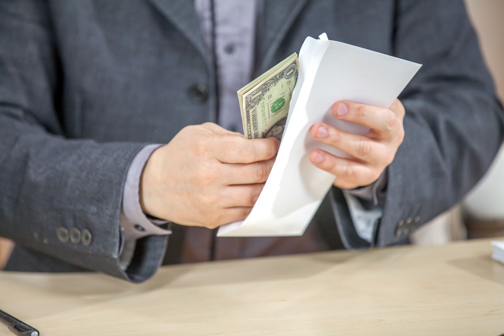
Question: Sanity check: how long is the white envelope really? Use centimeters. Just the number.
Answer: 19.6

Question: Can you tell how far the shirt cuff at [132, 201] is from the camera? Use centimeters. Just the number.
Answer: 63.9

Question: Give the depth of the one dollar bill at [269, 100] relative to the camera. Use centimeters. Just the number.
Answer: 55.7

